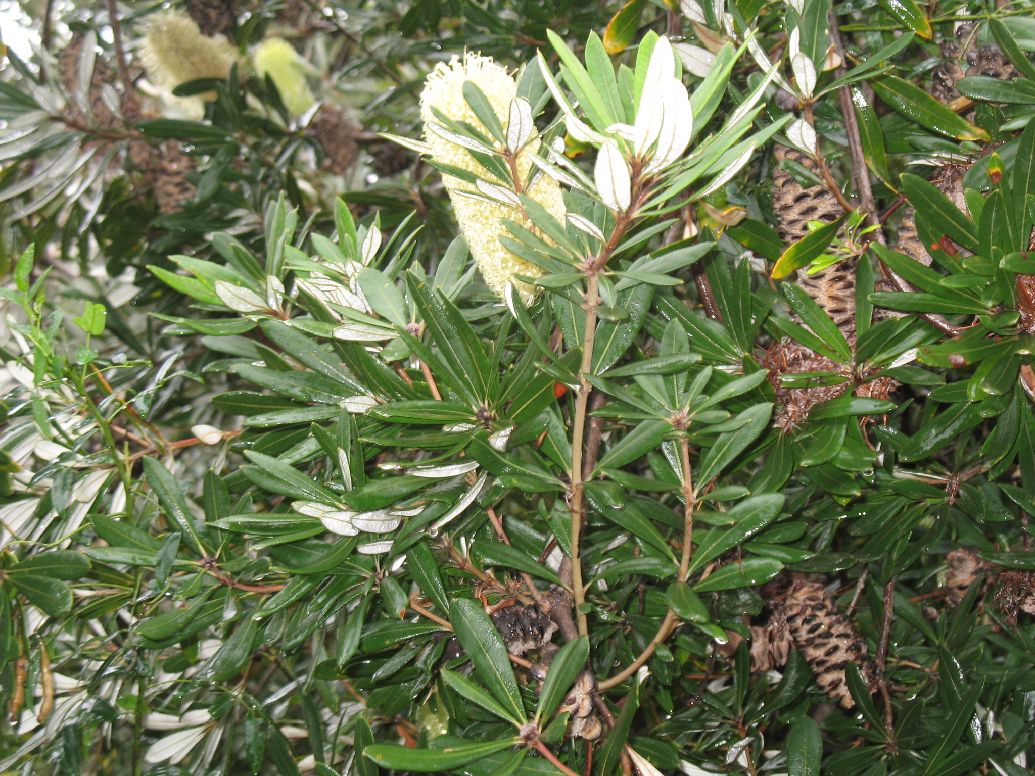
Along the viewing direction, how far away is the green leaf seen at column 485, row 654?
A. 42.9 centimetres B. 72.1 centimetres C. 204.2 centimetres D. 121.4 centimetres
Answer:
A
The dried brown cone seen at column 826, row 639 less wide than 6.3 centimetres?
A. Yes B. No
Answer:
A
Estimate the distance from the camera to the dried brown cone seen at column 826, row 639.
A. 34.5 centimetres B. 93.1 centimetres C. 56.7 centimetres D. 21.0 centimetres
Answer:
C
